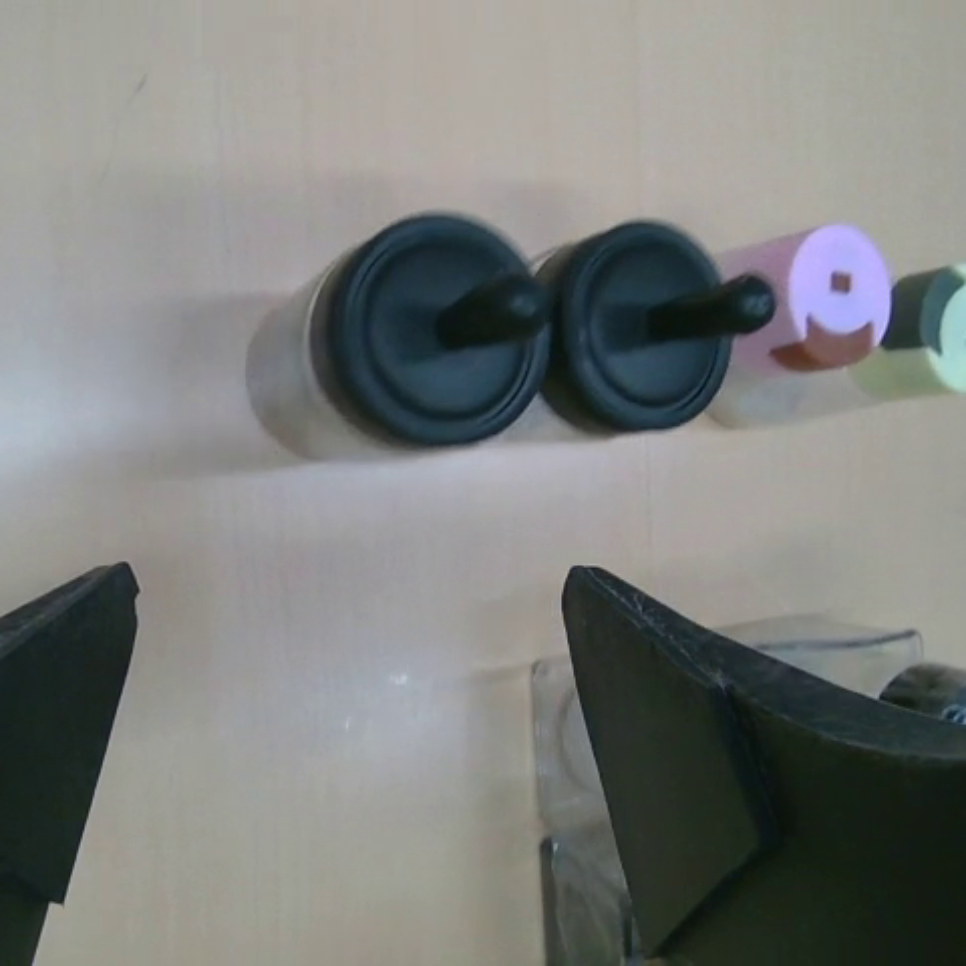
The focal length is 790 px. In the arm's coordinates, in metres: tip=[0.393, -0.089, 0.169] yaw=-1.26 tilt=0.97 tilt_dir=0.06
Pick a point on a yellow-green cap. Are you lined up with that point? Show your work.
Yellow-green cap: pixel (944, 343)
Going straight down, the gripper lands at: (224, 553)
Offset right in the image ≈ 0.241 m
Offset up in the image ≈ 0.074 m
Image right, in the arm's axes = (cos(yaw), sin(yaw)) = (cos(-1.26), sin(-1.26)) = (0.306, -0.952)
Image up, in the arm's axes = (-sin(yaw), cos(yaw)) = (0.952, 0.306)
Move = offset right × image right + offset up × image up = 0.241 × (0.306, -0.952) + 0.074 × (0.952, 0.306) = (0.144, -0.207) m
Target = tip + move = (0.393, -0.089) + (0.144, -0.207) = (0.537, -0.296) m
Length of the move = √(0.144² + (-0.207)²) = 0.252 m
Lined up (within 0.02 m)? 0.252 ≥ 0.02, so no
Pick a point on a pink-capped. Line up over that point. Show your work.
Pink-capped: pixel (828, 272)
Going straight down, the gripper lands at: (224, 553)
Offset right in the image ≈ 0.184 m
Offset up in the image ≈ 0.093 m
Image right, in the arm's axes = (cos(yaw), sin(yaw)) = (cos(-1.26), sin(-1.26)) = (0.306, -0.952)
Image up, in the arm's axes = (-sin(yaw), cos(yaw)) = (0.952, 0.306)
Move = offset right × image right + offset up × image up = 0.184 × (0.306, -0.952) + 0.093 × (0.952, 0.306) = (0.145, -0.147) m
Target = tip + move = (0.393, -0.089) + (0.145, -0.147) = (0.538, -0.236) m
Length of the move = √(0.145² + (-0.147)²) = 0.206 m
Lined up before moving (within 0.02 m)? 0.206 ≥ 0.02, so no
